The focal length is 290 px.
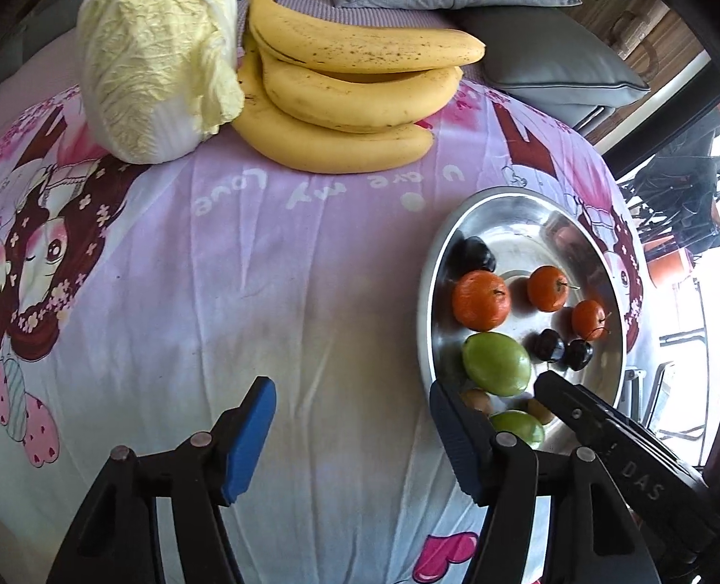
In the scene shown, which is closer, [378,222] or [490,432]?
[490,432]

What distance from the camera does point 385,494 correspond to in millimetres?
151

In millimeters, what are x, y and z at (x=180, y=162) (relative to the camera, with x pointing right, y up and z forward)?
(-140, 104, 182)

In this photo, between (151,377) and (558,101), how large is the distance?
0.605m

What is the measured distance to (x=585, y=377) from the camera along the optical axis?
20.9cm

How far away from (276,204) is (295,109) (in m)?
0.067

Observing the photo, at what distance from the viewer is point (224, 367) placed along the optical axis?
15.5 cm

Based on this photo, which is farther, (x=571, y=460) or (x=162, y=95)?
(x=162, y=95)

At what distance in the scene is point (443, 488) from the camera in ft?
0.519

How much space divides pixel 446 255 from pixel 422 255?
2.3cm

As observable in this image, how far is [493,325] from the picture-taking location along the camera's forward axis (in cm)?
17.2

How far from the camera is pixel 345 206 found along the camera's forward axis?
0.200 m

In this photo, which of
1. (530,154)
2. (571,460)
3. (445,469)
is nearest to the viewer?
(571,460)

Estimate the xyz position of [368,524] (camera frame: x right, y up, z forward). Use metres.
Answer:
(0.007, -0.146, 0.142)

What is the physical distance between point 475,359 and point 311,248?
0.125 m

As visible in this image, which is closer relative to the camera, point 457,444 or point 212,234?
point 457,444

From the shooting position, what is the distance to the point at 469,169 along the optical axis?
239mm

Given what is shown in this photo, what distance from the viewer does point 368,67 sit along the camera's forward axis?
151 millimetres

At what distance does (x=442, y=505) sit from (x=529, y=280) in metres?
0.180

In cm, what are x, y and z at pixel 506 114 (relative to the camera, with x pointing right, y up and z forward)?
(18.8, 22.9, 28.9)

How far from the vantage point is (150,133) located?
0.130m

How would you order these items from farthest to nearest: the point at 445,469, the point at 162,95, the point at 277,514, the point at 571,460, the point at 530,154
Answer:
the point at 530,154 > the point at 445,469 > the point at 277,514 > the point at 162,95 > the point at 571,460

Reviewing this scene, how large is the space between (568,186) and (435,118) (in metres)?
0.187
